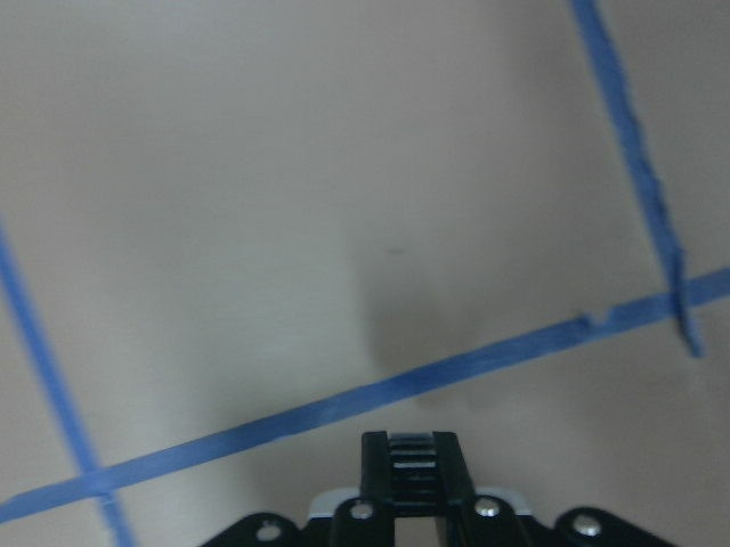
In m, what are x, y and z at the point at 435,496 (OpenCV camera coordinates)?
(0.017, 0.059, 0.139)

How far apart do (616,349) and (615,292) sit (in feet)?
0.078

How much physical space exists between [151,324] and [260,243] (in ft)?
0.207

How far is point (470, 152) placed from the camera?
0.706 feet

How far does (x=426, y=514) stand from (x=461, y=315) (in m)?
0.097

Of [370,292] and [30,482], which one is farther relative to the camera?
[30,482]

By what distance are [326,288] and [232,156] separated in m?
0.070

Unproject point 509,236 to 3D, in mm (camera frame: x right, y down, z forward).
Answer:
(57, -15, 217)

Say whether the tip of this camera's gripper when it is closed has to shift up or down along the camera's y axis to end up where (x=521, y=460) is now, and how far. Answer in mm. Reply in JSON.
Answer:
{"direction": "down", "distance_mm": 23}

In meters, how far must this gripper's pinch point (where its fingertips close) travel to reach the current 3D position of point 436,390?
0.067

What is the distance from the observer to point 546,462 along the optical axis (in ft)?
0.742

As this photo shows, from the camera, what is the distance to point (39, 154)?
23.4cm

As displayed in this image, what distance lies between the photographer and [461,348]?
0.729 ft

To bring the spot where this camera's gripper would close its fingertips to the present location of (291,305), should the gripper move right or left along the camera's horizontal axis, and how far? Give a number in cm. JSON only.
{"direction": "left", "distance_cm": 4.6}

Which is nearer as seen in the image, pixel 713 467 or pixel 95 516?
pixel 713 467

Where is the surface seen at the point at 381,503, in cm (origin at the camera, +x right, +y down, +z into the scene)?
(0.3, 5.1, 11.7)

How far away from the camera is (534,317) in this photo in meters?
0.218

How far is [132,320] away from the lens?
238mm

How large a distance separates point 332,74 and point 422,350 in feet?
0.397

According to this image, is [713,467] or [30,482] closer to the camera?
[713,467]

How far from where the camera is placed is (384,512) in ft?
0.371

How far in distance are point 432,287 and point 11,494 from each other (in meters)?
0.225

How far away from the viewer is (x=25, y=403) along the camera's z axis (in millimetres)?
247

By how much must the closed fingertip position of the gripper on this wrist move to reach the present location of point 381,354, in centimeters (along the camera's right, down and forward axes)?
(-0.7, -2.3, 6.6)

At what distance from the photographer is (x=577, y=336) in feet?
0.714
